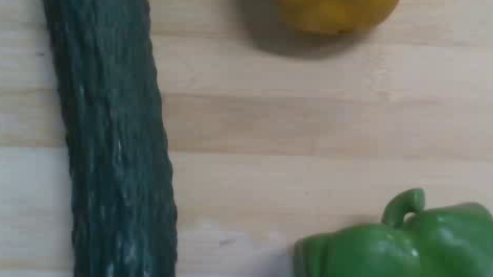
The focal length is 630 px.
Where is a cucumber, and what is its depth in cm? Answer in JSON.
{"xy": [95, 0], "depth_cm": 22.4}
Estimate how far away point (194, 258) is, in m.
0.245
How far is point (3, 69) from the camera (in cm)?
25.3
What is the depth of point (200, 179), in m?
0.250
